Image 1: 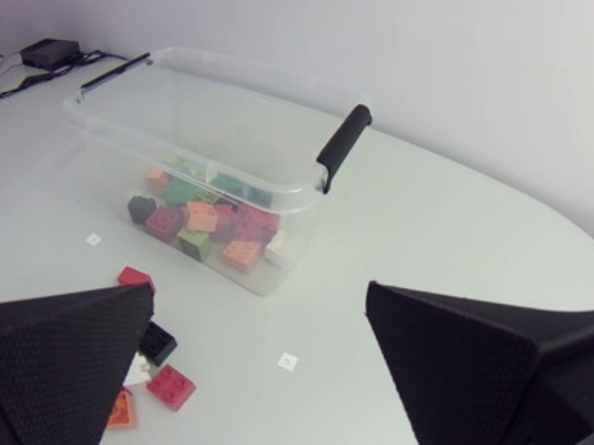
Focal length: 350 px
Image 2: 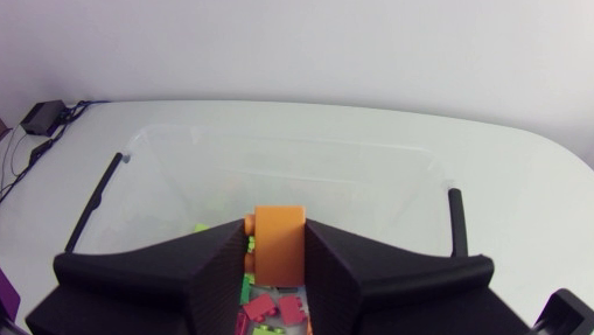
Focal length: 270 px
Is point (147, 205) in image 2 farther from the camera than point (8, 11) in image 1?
Nope.
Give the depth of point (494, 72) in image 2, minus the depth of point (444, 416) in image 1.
11.7 in.
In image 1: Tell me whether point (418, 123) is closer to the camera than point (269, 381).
Nope.
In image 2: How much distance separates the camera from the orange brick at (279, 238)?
3.7 in.
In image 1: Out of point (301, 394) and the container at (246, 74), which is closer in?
Point (301, 394).
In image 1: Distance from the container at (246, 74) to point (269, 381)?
13.0 in.
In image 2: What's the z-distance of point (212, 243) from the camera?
2.6 in.
